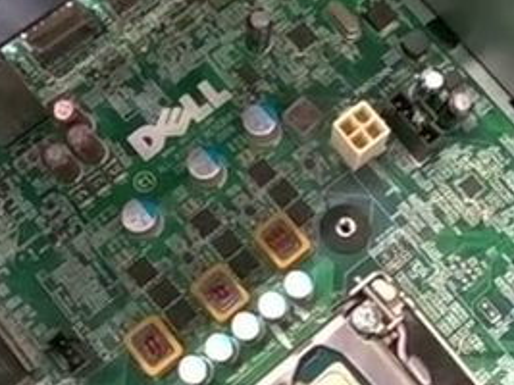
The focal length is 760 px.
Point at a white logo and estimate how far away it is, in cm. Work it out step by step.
Location: (174, 120)
Endpoints: (135, 150), (217, 89)
Size in the image = sqrt((217 - 135)**2 + (150 - 89)**2) = 102 px
Physical size ~ 2.5 cm
Distance = focal length * physical size / size in the image = 760 * 2.5 / 102 = 18.6 cm
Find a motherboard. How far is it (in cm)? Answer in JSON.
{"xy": [226, 270], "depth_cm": 17.1}
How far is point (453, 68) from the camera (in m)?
0.193
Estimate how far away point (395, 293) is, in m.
0.177
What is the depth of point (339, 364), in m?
0.171
